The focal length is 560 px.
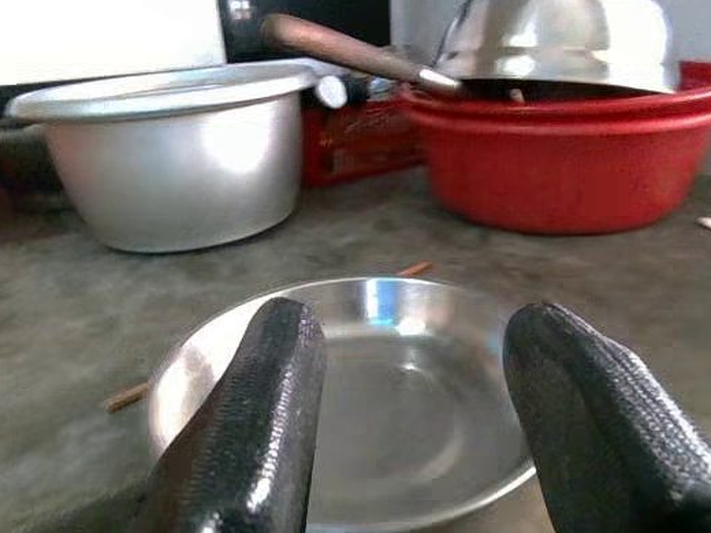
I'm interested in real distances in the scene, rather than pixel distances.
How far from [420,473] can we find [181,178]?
0.283m

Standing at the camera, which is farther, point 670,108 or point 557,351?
point 670,108

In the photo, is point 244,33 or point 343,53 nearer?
point 343,53

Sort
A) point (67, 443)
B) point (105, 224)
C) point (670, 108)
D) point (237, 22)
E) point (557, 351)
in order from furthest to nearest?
1. point (237, 22)
2. point (105, 224)
3. point (670, 108)
4. point (67, 443)
5. point (557, 351)

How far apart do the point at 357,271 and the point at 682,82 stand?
354 mm

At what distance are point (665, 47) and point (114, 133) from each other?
39.6 centimetres

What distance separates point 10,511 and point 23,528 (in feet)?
0.041

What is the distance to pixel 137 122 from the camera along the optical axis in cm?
37.7

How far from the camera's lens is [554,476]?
0.080 meters

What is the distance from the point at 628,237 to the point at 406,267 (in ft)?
0.583

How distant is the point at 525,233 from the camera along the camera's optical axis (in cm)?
44.5

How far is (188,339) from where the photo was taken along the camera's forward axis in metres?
0.258

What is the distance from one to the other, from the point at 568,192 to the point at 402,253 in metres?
0.129

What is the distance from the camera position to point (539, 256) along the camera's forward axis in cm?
40.3

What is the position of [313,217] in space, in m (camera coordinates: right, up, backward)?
(-0.038, 0.044, -0.512)

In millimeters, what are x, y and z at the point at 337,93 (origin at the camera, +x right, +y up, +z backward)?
(-16, 154, -500)

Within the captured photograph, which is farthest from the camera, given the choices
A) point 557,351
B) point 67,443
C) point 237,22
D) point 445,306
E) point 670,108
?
point 237,22

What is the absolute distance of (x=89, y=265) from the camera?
435 mm

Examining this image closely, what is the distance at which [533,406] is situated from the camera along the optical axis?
3.49 inches

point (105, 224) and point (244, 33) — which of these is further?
point (244, 33)

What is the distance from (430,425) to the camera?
0.788ft

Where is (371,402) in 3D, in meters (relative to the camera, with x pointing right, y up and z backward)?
(0.007, -0.063, -0.257)

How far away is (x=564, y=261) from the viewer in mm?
390
